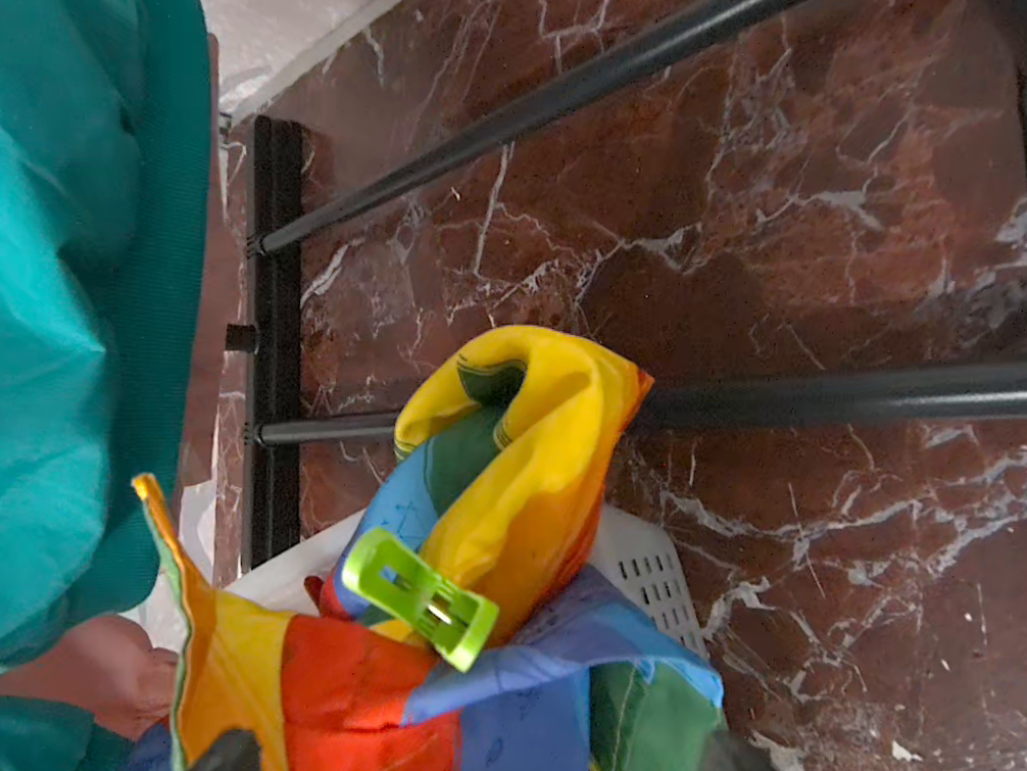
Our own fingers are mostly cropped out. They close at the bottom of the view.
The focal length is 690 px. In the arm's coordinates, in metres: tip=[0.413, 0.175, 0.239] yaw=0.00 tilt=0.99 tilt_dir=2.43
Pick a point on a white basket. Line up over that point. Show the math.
White basket: at (648, 572)
Where the gripper would land: (964, 573)
Offset right in the picture ≈ -0.097 m
Offset up in the picture ≈ -0.007 m
Picture right, in the arm's axes = (cos(yaw), sin(yaw)) = (cos(0.00), sin(0.00)) = (1.000, 0.000)
Picture up, in the arm's axes = (-sin(yaw), cos(yaw)) = (0.000, 1.000)
Move = offset right · picture right + offset up · picture up = -0.097 · (1.000, 0.000) + (-0.007) · (0.000, 1.000) = (-0.097, -0.007) m
Goal = tip + move = (0.413, 0.175) + (-0.097, -0.007) = (0.316, 0.168) m
Length of the move = √((-0.097)² + (-0.007)²) = 0.097 m
Lined up before the move (within 0.02 m)? 0.097 ≥ 0.02, so no
